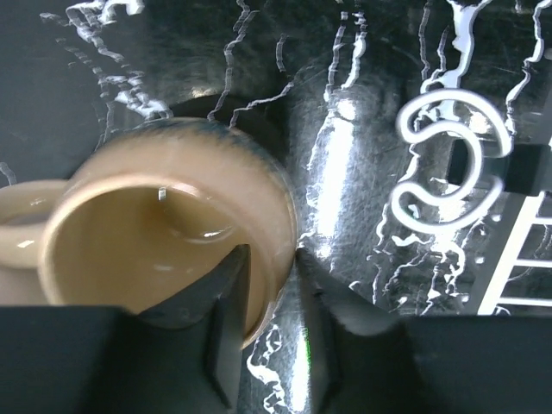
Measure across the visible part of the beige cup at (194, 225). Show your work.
Actual size ≈ 13.1 cm
Opposite edges: (10, 186), (294, 247)
Apparent size = √((294 - 10)² + (247 - 186)²) = 290 px
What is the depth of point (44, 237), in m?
0.114
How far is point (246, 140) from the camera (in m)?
0.139
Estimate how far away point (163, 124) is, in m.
0.130
